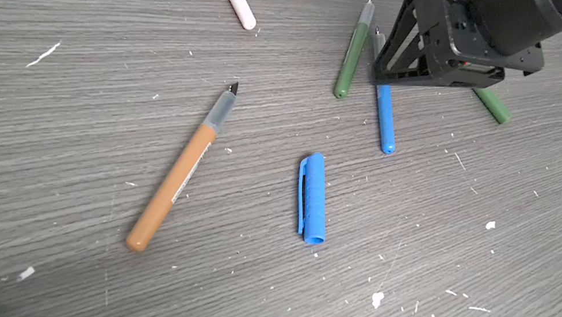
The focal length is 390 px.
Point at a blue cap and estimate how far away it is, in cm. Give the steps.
Position in the image: (313, 177)
Edge pixels: (311, 155), (311, 243)
Span in pixels = 243 - 155 = 88 px
Real span ≈ 5.7 cm
Distance = focal length * real span / span in pixels = 390 * 5.7 / 88 = 25.3 cm
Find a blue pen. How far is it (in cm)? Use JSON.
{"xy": [382, 93], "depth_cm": 31.6}
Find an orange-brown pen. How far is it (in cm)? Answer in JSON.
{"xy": [160, 206], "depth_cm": 20.6}
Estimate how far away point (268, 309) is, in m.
0.220
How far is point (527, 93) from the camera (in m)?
0.436
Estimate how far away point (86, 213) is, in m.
0.198
